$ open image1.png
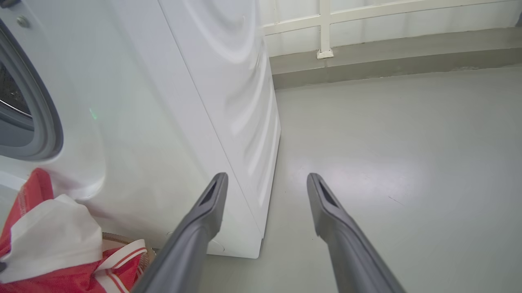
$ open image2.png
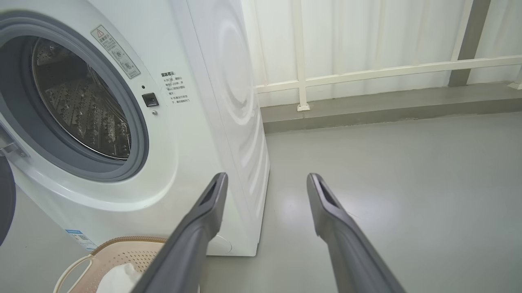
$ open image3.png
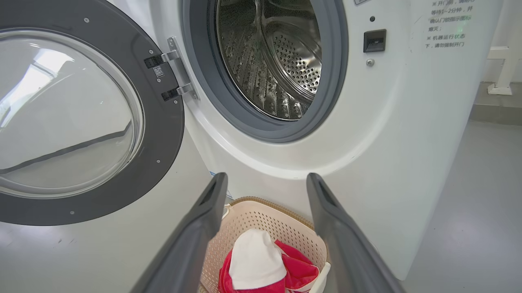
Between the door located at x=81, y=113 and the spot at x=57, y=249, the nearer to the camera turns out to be the door located at x=81, y=113.
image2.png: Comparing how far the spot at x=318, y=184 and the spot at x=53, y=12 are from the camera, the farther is the spot at x=53, y=12.
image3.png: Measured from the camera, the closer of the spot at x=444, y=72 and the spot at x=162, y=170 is the spot at x=444, y=72.
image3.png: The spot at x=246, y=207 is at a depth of 52.4 cm.
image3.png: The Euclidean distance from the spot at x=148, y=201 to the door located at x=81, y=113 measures 57.3 cm.
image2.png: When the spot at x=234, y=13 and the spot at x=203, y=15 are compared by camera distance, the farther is the spot at x=234, y=13.
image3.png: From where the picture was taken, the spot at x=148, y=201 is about 83.1 cm away.
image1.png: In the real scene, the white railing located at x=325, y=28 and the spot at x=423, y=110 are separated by 48.8 cm, point to point.
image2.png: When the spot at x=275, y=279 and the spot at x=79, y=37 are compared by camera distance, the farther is the spot at x=275, y=279.
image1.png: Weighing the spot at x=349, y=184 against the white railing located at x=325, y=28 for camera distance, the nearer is the spot at x=349, y=184.
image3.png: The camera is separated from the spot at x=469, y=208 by 48.1 cm.
